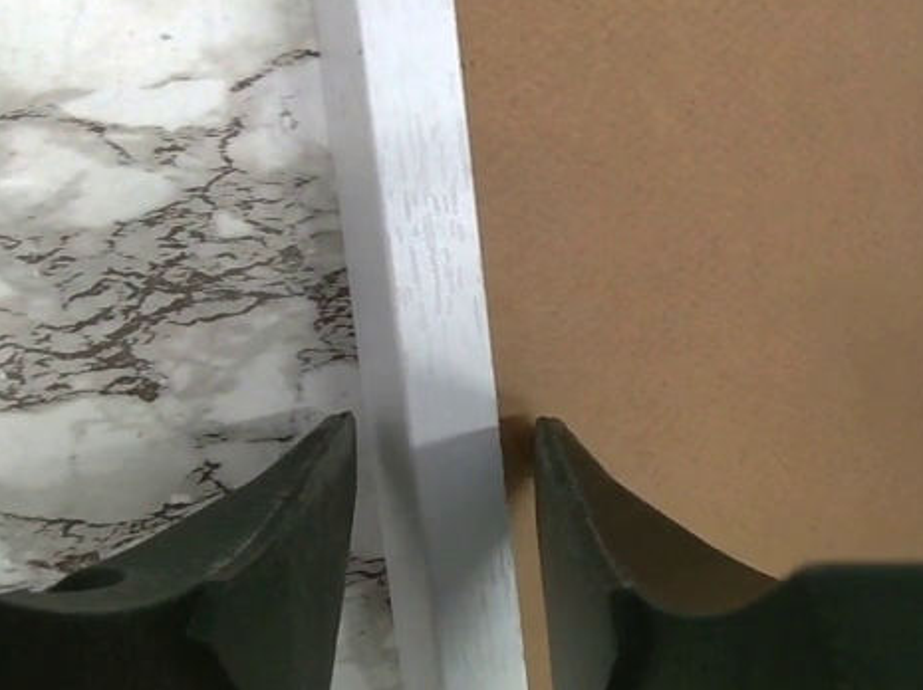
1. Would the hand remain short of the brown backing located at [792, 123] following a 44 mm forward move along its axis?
Yes.
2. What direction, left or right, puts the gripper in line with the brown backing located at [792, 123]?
Right.
